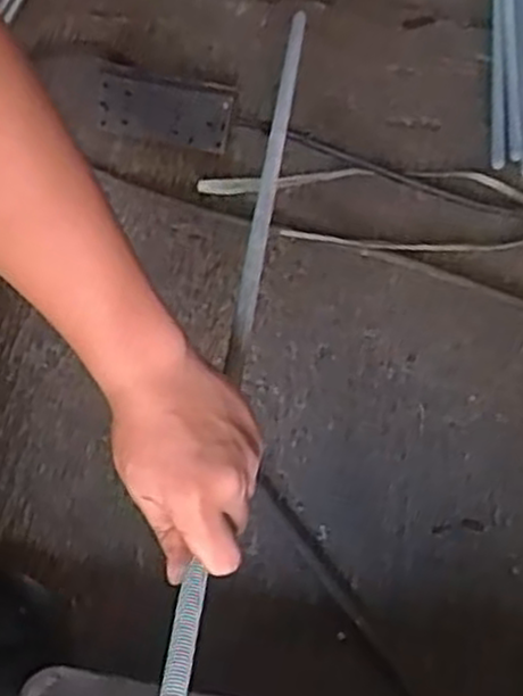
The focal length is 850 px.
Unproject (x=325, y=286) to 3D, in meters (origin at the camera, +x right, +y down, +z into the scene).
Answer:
(0.056, -0.053, 0.798)

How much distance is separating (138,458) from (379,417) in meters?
0.32

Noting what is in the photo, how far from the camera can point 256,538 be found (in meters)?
0.62

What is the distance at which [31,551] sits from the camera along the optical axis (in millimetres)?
591

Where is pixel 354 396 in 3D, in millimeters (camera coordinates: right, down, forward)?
(76, 42, 727)

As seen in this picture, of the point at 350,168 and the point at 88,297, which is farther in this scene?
the point at 350,168

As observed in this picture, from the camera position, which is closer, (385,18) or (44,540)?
(44,540)

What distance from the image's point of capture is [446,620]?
2.014 ft

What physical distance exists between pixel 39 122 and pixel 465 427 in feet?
1.55

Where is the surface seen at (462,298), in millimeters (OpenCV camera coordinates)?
(177, -41, 803)

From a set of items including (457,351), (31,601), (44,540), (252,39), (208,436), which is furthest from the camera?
(252,39)

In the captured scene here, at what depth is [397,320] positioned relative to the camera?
779mm

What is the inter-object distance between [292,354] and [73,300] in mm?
370

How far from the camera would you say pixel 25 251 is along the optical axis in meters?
0.38

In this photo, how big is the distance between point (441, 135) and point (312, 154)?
143 mm

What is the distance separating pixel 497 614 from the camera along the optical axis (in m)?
0.62

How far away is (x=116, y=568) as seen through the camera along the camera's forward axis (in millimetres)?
590

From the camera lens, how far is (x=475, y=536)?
657 millimetres

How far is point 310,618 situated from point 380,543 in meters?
0.09

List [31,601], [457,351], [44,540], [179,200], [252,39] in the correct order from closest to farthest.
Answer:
[31,601]
[44,540]
[457,351]
[179,200]
[252,39]

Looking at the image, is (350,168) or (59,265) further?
(350,168)

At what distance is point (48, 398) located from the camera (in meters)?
0.68

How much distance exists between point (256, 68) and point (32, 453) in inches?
22.09
